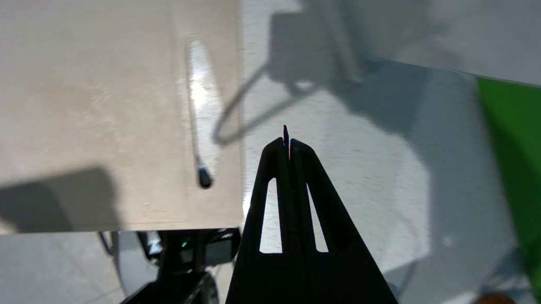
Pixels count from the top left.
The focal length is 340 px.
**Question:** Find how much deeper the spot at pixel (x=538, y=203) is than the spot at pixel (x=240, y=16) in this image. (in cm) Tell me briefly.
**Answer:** 8 cm, approximately.

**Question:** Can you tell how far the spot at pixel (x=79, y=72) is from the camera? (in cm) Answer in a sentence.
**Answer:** I'd estimate 33 cm.

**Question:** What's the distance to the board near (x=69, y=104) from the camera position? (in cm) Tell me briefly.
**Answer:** Estimated at 34 cm.

